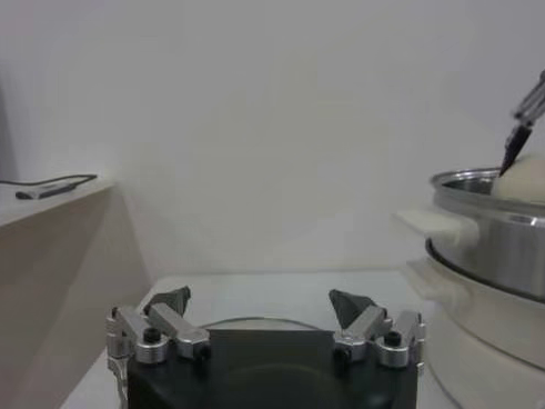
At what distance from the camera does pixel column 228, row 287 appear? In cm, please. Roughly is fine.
I'd say 67 cm.
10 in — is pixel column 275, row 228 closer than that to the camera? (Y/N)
N
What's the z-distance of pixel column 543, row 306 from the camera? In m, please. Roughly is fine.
Looks like 0.28 m.
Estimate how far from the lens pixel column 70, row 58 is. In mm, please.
About 665 mm from the camera.
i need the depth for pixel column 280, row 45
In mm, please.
Depth: 662 mm.
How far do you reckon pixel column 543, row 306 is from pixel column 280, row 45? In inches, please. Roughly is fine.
I'd say 22 in.
